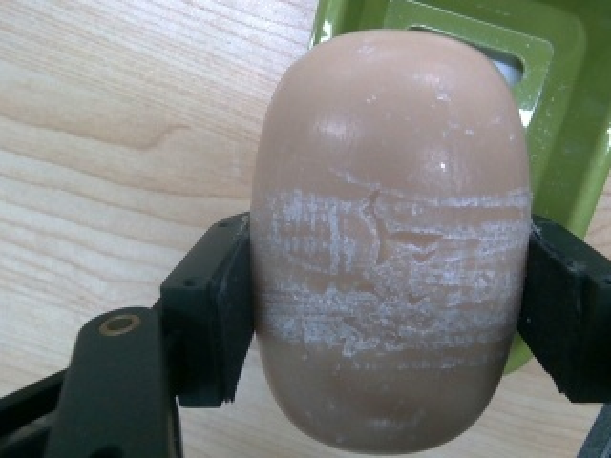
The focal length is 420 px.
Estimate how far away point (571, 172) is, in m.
0.120
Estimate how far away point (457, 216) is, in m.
0.070
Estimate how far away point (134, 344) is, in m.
0.061
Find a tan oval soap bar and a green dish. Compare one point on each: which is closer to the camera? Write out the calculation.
Tan oval soap bar: pixel (390, 191), depth: about 6.9 cm
Green dish: pixel (573, 46), depth: about 13.0 cm
Compare the depths: 6.9 < 13.0
Closer: tan oval soap bar
